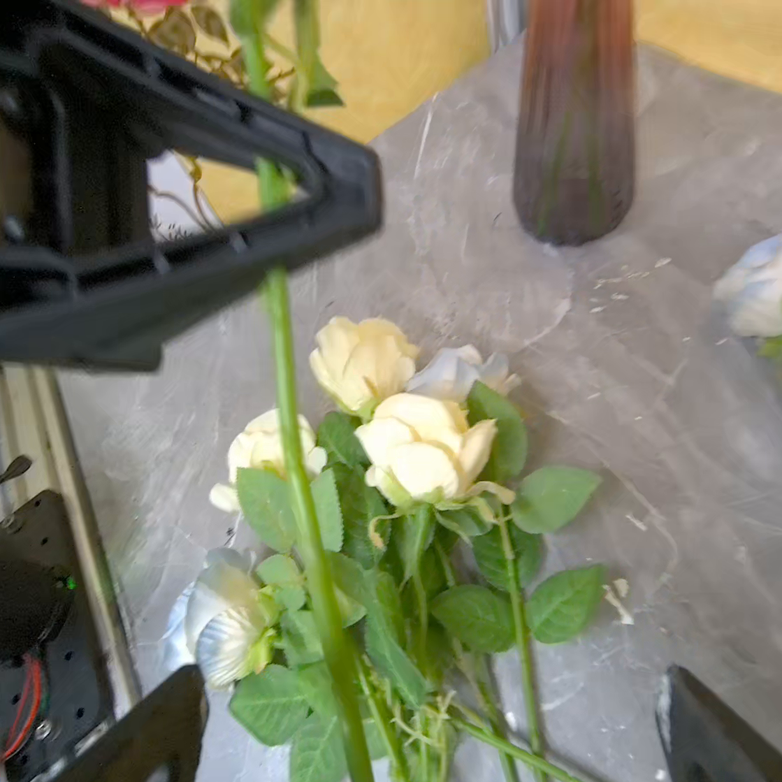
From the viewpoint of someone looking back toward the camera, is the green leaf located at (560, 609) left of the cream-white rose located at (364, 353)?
yes

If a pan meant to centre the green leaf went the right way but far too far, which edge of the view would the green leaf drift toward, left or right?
left

